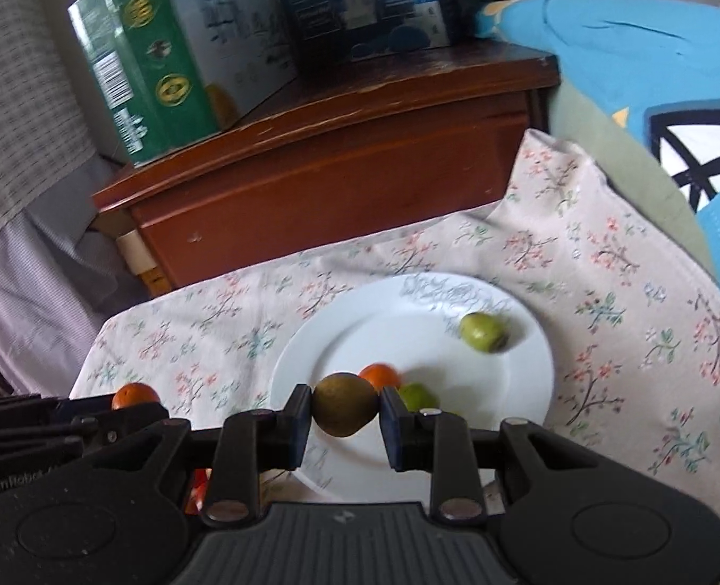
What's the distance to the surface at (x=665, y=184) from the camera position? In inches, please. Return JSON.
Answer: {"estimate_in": 7.2}
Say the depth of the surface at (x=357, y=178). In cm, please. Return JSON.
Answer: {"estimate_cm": 37.4}
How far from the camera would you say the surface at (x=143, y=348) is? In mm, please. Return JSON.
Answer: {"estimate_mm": 403}
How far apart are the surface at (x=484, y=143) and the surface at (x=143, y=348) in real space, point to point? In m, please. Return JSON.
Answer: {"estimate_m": 0.426}
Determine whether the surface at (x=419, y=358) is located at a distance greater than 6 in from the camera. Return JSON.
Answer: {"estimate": true}
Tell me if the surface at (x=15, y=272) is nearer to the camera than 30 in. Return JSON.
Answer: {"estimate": true}
